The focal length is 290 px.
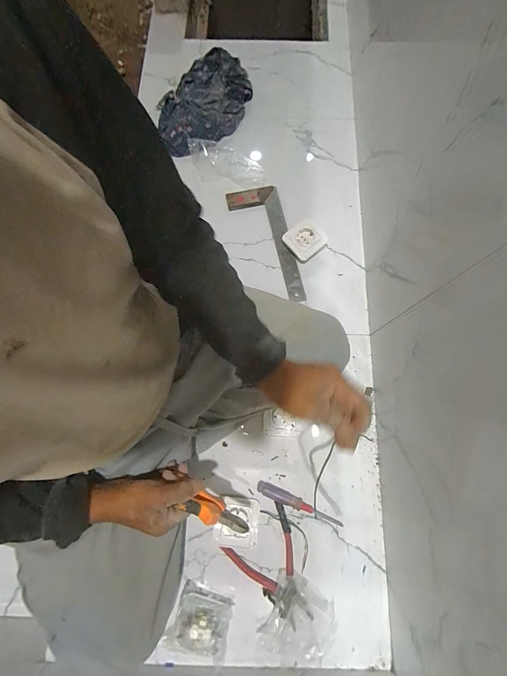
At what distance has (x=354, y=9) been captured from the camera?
0.955 meters

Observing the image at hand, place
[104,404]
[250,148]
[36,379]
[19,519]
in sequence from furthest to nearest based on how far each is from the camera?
1. [250,148]
2. [19,519]
3. [104,404]
4. [36,379]

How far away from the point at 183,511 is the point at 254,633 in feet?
0.979

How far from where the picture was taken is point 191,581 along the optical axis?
52.1cm

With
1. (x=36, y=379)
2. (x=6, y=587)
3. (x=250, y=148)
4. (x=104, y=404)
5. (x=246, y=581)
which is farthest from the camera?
(x=250, y=148)

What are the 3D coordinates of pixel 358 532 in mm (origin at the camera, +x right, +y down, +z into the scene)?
(196, 364, 545)

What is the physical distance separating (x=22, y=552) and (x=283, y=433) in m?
0.422

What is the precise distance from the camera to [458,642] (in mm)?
348

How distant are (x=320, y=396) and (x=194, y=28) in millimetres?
1440

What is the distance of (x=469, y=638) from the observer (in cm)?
32.4

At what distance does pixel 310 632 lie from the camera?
49.9cm

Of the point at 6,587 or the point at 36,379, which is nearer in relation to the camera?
the point at 36,379

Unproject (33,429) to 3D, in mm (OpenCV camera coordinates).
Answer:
(-182, 76, 241)

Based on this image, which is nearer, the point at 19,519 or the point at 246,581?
the point at 19,519

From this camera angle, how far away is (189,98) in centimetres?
73.8

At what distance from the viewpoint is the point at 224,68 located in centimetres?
73.7

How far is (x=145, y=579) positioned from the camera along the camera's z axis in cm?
39.8

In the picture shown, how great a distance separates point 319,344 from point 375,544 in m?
0.395

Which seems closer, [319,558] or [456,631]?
[456,631]

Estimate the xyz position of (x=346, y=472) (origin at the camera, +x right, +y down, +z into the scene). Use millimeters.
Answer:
(181, 262, 568)

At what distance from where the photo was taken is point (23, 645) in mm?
536

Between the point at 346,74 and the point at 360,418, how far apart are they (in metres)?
1.022

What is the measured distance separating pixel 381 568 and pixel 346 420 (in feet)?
1.329
